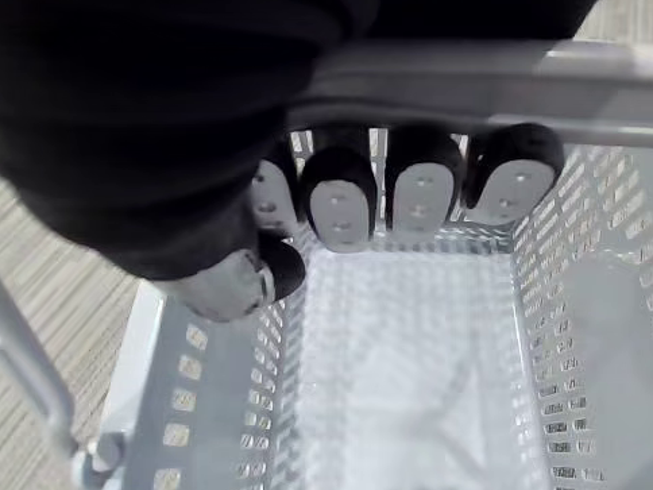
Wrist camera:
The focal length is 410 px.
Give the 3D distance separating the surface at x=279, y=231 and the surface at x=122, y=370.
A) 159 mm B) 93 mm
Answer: B
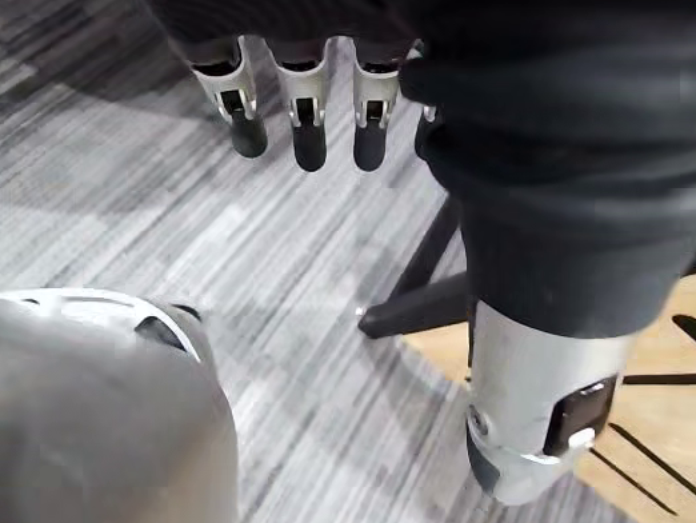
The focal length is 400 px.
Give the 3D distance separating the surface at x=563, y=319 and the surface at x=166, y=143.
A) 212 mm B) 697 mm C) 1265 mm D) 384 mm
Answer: B
